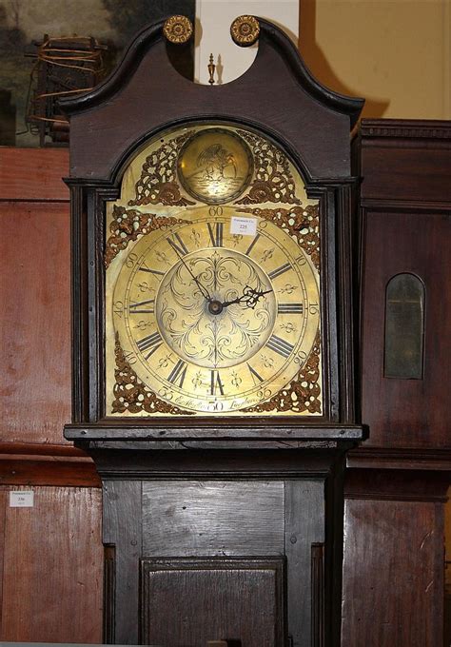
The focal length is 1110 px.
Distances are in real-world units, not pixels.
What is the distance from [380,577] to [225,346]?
0.87 m

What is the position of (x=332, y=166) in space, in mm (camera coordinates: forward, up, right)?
(2846, 401, 275)

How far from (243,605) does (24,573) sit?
870 millimetres

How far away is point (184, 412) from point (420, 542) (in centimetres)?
86

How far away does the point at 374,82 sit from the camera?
4.82 metres

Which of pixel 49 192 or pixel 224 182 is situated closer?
pixel 224 182

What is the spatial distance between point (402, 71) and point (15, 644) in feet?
11.5

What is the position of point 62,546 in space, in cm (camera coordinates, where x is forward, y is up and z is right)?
(341, -69, -50)

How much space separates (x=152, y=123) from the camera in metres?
2.87

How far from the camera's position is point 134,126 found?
288 cm

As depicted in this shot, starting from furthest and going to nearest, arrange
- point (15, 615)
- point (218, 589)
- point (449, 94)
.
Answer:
point (449, 94)
point (15, 615)
point (218, 589)

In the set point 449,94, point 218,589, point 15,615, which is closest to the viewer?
point 218,589

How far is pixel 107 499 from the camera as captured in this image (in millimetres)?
2855

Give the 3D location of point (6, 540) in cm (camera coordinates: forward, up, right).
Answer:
(340, -67, -67)

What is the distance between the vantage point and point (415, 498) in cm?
320

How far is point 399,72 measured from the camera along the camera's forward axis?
15.8 ft

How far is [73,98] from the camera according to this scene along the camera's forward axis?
2.86 m

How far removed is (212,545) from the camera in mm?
2842

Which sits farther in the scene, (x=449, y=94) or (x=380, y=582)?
(x=449, y=94)

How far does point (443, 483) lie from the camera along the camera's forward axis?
3164mm

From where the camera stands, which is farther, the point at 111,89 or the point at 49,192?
the point at 49,192

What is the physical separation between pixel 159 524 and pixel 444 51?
9.27ft

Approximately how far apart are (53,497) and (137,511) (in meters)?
0.66
